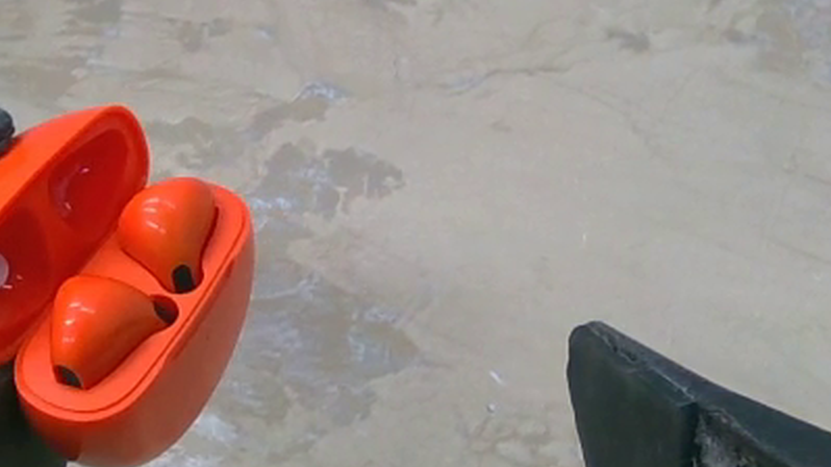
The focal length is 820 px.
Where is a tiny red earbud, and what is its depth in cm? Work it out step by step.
Pixel: (165, 224)
Edges: (119, 219), (206, 240)
Size in the image = √((206 - 119)² + (240 - 219)²) = 89 px
Actual size ≈ 1.4 cm
Depth = focal length × actual size / size in the image = 820 × 1.4 / 89 = 12.9 cm
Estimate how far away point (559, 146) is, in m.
0.37
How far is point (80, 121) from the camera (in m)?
0.13
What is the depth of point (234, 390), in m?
0.30
